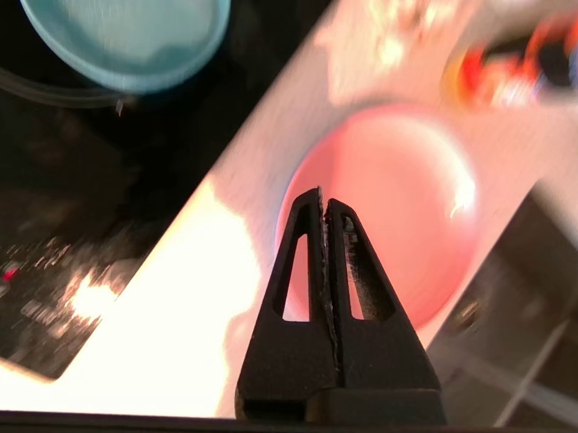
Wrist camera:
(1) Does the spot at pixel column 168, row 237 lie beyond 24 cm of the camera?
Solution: yep
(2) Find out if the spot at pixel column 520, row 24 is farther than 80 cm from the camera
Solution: nope
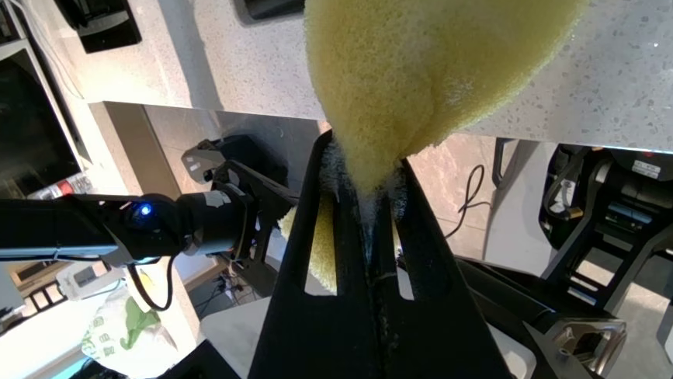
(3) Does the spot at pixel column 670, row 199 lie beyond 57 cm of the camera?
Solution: yep
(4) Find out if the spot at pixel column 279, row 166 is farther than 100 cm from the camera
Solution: yep
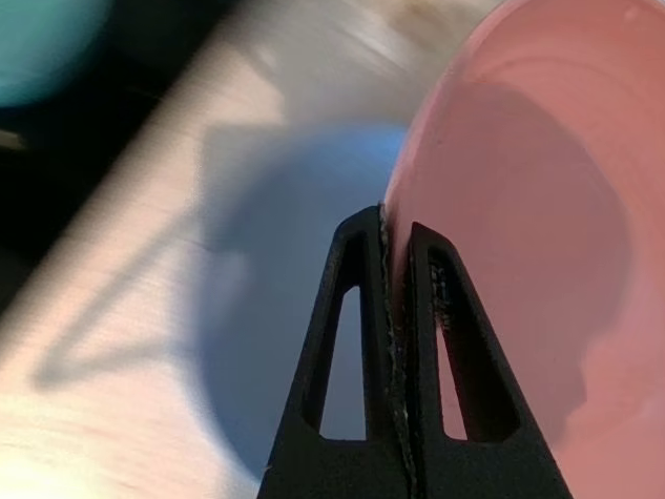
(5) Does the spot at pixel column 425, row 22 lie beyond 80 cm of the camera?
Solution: nope
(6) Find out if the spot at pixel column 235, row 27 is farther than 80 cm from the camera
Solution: nope
